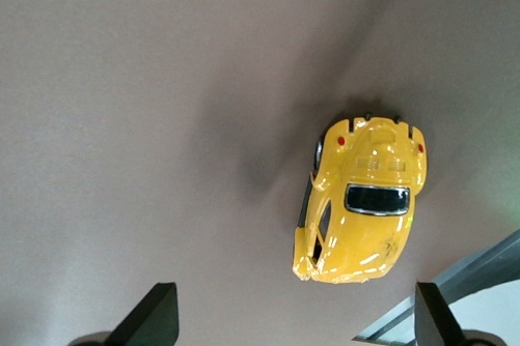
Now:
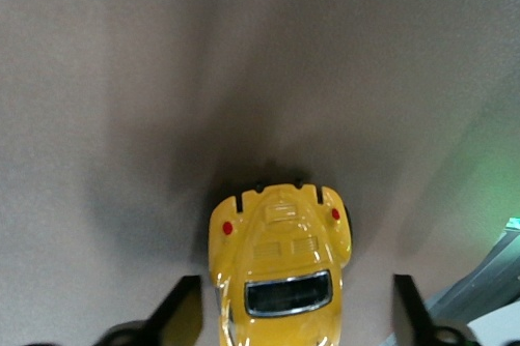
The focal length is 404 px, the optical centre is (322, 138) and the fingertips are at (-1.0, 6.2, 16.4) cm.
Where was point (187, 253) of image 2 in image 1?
[293, 165]
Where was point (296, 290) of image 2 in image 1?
[383, 197]
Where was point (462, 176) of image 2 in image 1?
[518, 146]
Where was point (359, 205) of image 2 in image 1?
[432, 152]
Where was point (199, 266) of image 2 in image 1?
[299, 178]
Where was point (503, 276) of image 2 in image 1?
out of view
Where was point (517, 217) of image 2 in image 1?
out of view
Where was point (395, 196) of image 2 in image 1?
[461, 151]
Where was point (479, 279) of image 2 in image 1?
[507, 252]
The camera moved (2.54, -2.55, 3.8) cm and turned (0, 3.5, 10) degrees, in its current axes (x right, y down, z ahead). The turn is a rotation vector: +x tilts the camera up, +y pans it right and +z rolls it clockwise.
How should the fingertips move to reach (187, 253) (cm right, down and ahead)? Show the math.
In image 1: (293, 165)
Lens distortion: small
Corrected for the turn = (293, 165) rotated by (0, -3.5, -10) degrees = (273, 172)
Parallax in x = 273 - 187 = 86 px
Pixels from centre = 273 - 322 = -49 px
Depth = (focal length · move right - pixels from centre · move ahead) / parallax = (404 · 2.54 - (-49) · 3.8) / 86 = (1026.16 - (-186.2)) / 86 = 1212.36 / 86 = 14.1 cm
Right of the camera = (x - centre x) · depth / focal length = (187 - 322) · 14.1 / 404 = -4.7 cm
Down from the camera = (y - centre y) · depth / focal length = (253 - 138) · 14.1 / 404 = 4.0 cm
From the fingertips = (right, down, depth) - fingertips = (-4.7, 4.0, 14.1) - (-1.0, 6.2, 16.4) = (-3.7, -2.2, -2.3) cm
Between the fingers? no
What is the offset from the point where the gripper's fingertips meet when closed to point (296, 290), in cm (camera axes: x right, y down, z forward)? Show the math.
In image 1: (383, 197)
Lens distortion: small
Corrected for the turn = (383, 197) rotated by (0, -3.5, -10) degrees = (367, 187)
Parallax in y = 187 - 290 = -103 px
Pixels from centre = 187 - 138 = 49 px
Depth = (focal length · move down - pixels from centre · move ahead) / parallax = (404 · (-2.55) - 49 · 3.8) / (-103) = (-1030.2 - 186.2) / (-103) = -1216.4 / (-103) = 11.8 cm
Right of the camera = (x - centre x) · depth / focal length = (296 - 322) · 11.8 / 404 = -0.8 cm
Down from the camera = (y - centre y) · depth / focal length = (290 - 138) · 11.8 / 404 = 4.4 cm
From the fingertips = (right, down, depth) - fingertips = (-0.8, 4.4, 11.8) - (-1.0, 6.2, 16.4) = (0.2, -1.8, -4.6) cm
Between the fingers? no
